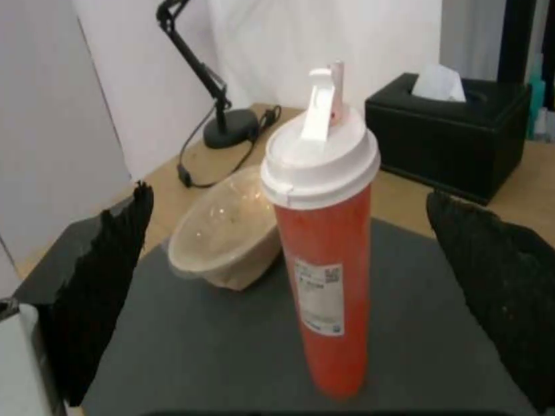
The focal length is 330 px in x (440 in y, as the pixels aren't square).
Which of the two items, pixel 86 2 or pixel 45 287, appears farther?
pixel 86 2

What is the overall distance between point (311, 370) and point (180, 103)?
0.968 metres

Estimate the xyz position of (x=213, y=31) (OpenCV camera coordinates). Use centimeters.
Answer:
(-21.7, -44.5, 106.9)

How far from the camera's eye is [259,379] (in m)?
0.346

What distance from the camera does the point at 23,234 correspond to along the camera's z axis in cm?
94.6

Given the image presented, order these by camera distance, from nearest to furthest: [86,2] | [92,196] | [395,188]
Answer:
[395,188]
[86,2]
[92,196]

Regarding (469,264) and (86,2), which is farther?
(86,2)

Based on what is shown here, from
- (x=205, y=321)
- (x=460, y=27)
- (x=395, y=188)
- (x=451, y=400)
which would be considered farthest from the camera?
(x=460, y=27)

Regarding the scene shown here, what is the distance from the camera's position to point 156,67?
1.058 meters

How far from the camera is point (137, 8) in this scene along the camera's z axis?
0.978 meters

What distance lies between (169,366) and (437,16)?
0.632m

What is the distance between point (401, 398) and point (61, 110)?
1084mm

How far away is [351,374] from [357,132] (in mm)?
174

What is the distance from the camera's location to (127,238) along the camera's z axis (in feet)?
0.325

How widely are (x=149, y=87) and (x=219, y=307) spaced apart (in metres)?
0.841

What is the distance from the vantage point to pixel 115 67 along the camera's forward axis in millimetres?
1019

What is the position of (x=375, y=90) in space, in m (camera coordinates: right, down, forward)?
(0.221, -0.201, 0.743)

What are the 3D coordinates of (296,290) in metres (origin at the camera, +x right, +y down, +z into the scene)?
(0.016, 0.052, 0.278)

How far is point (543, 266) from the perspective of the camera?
0.270 ft

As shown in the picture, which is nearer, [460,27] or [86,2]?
[460,27]

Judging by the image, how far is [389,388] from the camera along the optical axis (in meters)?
0.317

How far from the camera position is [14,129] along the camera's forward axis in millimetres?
887

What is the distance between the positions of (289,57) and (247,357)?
675 millimetres
